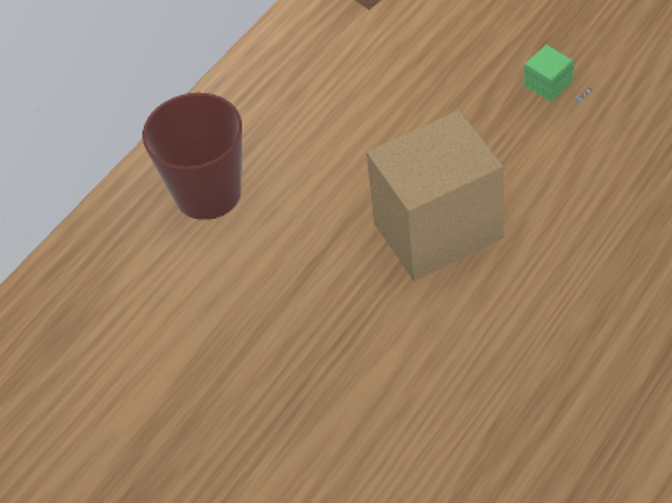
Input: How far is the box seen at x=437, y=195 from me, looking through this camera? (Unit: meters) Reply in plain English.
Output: The distance between the lens and the box seen at x=437, y=195 is 1.17 m.
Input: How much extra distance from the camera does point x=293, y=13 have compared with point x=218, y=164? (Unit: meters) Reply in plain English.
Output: In this image, point x=293, y=13 is behind point x=218, y=164 by roughly 0.21 m.
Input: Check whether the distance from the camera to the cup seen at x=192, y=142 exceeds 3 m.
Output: no
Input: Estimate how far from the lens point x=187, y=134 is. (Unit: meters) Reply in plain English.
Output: The image puts point x=187, y=134 at a depth of 1.30 m.
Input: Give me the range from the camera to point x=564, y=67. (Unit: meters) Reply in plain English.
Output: The camera is separated from point x=564, y=67 by 1.33 m.
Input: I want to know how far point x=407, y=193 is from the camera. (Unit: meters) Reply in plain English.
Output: The depth at point x=407, y=193 is 1.18 m.
